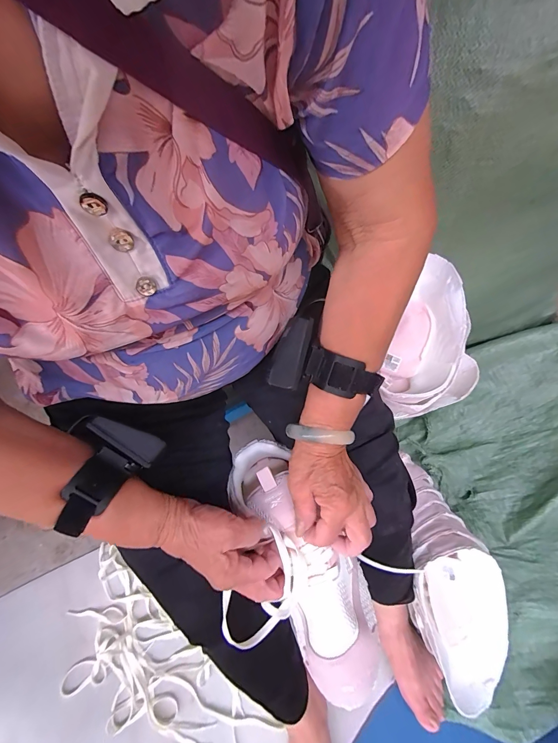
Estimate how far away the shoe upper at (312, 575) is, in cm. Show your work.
Edge pixels: (258, 440), (346, 710)
Physical size ≈ 31.4 cm
Apparent size = √((346 - 258)² + (710 - 440)²) = 284 px
Focal length ≈ 320 px
Distance from the camera = focal length · physical size / apparent size = 320 · 31.4 / 284 = 35.4 cm
